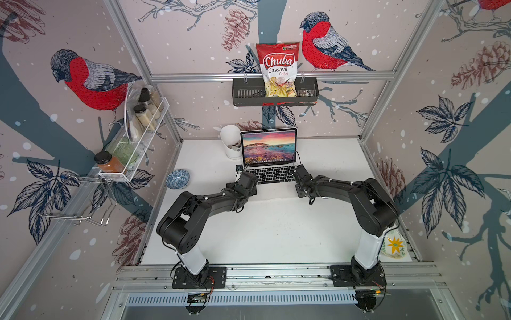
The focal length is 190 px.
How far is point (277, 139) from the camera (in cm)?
103.3
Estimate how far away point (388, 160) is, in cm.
105.2
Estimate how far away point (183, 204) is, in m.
0.500
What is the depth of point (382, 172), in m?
1.105
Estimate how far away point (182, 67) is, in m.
0.931
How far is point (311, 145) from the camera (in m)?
1.204
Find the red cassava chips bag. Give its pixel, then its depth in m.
(279, 69), 0.840 m
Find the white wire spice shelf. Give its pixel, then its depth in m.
(144, 109), 0.761 m
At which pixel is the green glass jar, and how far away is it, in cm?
(127, 153), 67.8 cm
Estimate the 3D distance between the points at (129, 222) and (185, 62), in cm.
75.9
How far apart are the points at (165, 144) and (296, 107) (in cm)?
80.2
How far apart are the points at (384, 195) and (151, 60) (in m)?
1.076
